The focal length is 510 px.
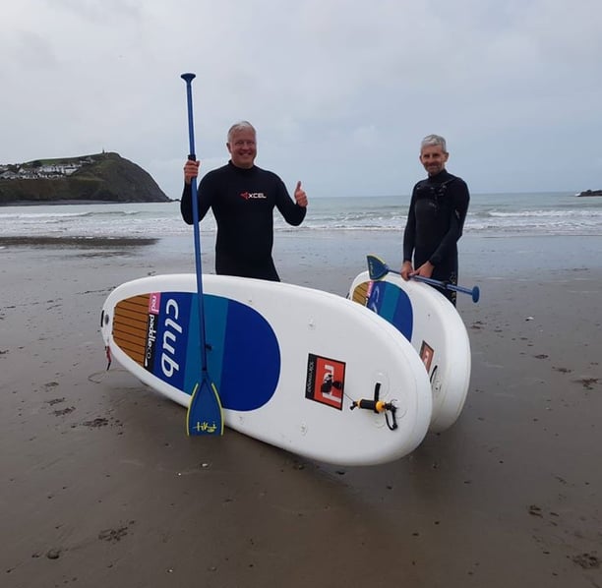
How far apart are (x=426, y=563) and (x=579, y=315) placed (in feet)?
13.8

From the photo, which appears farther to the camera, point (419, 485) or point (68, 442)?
point (68, 442)

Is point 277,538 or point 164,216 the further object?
point 164,216

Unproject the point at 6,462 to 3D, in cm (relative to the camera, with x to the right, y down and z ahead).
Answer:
(-141, 81, 244)

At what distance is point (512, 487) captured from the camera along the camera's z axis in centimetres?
219

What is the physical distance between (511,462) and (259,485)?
118 cm

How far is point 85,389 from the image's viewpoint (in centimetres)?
338

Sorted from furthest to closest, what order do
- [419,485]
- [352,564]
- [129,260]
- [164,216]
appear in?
[164,216] → [129,260] → [419,485] → [352,564]

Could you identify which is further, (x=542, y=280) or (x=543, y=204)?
(x=543, y=204)

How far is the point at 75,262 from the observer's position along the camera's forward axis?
1064 cm

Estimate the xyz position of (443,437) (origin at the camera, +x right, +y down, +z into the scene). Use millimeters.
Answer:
(741, 746, 2646)

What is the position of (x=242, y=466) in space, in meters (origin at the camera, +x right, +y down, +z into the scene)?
(-0.28, 0.82, 2.42)

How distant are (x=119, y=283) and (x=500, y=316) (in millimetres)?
5425

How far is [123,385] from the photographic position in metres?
3.45

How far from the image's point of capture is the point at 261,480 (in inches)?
90.0

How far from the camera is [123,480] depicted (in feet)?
7.52

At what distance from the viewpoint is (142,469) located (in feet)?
7.82

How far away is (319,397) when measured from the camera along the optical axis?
235 cm

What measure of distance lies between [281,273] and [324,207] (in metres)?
35.5

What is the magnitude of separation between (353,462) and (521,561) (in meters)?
0.71

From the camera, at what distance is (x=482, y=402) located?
309 centimetres

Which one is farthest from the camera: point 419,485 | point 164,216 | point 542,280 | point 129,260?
point 164,216

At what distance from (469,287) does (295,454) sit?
5.15 m
